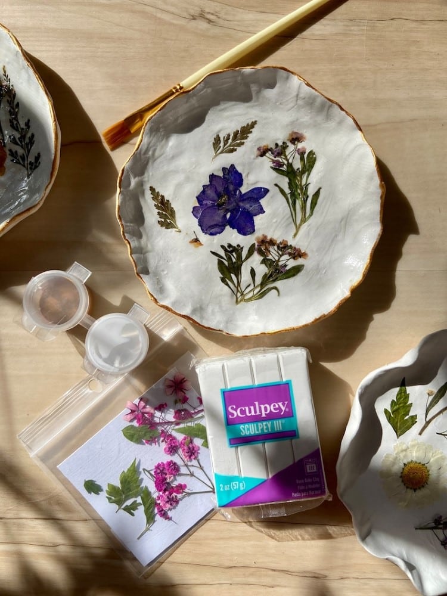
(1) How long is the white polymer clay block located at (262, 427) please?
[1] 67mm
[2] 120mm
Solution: [1] 67mm
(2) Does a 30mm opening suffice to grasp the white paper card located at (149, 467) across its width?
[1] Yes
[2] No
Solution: [2] No
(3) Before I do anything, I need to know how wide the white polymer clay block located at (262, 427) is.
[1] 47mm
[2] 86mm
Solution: [1] 47mm
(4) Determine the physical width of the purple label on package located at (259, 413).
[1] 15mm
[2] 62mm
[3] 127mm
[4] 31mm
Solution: [4] 31mm
